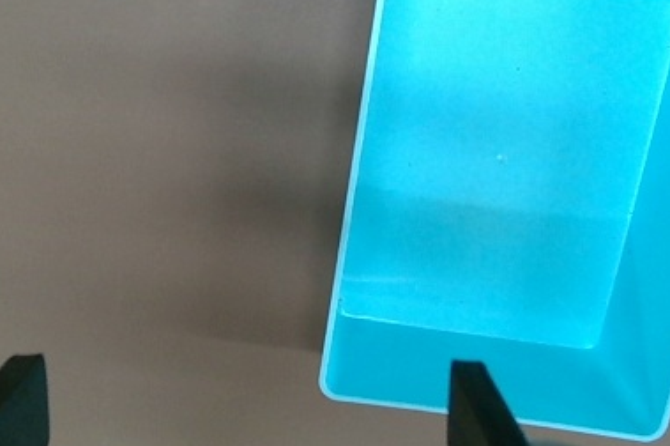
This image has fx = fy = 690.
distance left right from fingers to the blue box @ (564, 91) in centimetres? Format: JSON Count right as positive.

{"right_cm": 21.5}

